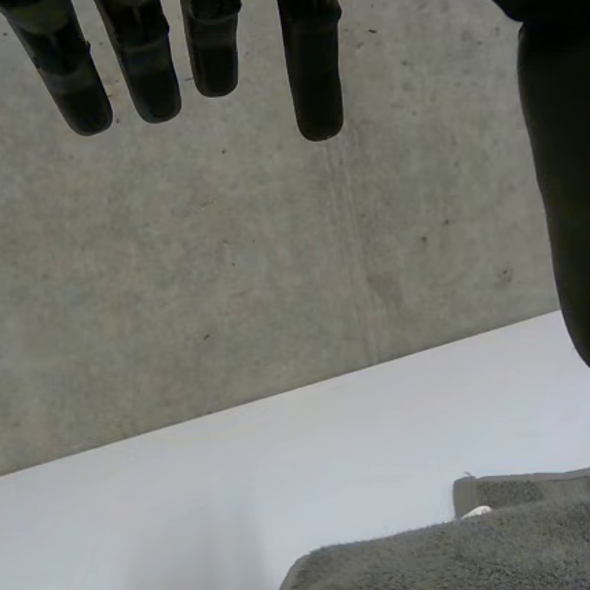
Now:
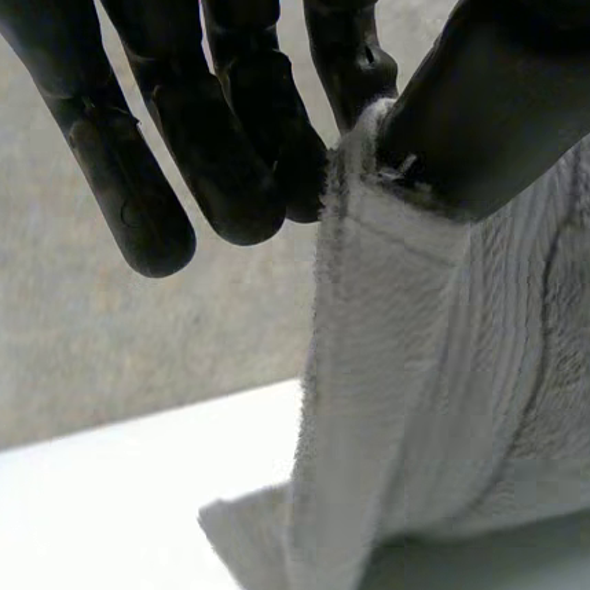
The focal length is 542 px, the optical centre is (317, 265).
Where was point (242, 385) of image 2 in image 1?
[258, 394]
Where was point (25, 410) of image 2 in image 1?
[57, 427]
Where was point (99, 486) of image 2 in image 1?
[111, 511]
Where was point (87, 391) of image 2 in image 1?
[110, 407]
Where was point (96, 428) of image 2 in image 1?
[122, 440]
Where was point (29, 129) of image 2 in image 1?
[26, 170]
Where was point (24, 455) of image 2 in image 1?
[57, 470]
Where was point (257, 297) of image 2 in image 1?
[267, 309]
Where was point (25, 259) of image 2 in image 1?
[38, 293]
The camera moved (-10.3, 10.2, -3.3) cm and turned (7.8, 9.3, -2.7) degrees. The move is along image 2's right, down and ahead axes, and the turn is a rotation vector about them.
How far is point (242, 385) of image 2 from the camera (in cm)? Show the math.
Same point in image 1: (258, 394)
Lens distortion: small
Without the rotation = (258, 394) rotated by (-7.8, -9.3, 2.7) degrees = (153, 476)
Disparity in y = 476 − 385 = 91 px
Pixels from centre = 476 − 265 = 211 px
Depth = (focal length × move down − pixels from centre × move ahead) ÷ disparity = (542 × 10.2 − 211 × (-3.3)) ÷ 91 = (5528.4 − (-696.3)) ÷ 91 = 6224.7 ÷ 91 = 68.4 cm
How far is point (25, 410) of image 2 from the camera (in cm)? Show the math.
Same point in image 1: (57, 427)
Lens distortion: small
Without the rotation = (57, 427) rotated by (-7.8, -9.3, 2.7) degrees = (-91, 517)
Disparity in x = -91 − 25 = -116 px
Pixels from centre = -91 − 317 = -408 px
Depth = (focal length × move right − pixels from centre × move ahead) ÷ disparity = (542 × (-10.3) − (-408) × (-3.3)) ÷ (-116) = (-5582.6 − 1346.4) ÷ (-116) = -6929 ÷ (-116) = 59.7 cm
